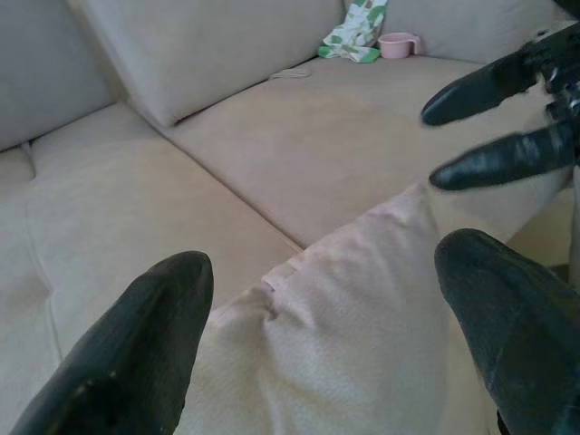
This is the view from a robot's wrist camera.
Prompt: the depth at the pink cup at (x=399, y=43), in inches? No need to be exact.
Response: Depth: 32 inches.

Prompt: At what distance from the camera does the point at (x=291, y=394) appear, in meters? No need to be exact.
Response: Estimated at 0.21 meters.

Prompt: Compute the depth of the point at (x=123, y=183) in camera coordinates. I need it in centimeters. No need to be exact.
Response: Roughly 64 centimeters.

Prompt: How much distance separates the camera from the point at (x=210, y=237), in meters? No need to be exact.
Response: It's 0.49 meters away.

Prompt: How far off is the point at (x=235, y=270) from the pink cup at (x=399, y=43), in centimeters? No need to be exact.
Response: 68 centimeters

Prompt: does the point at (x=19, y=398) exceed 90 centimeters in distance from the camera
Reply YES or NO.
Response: NO

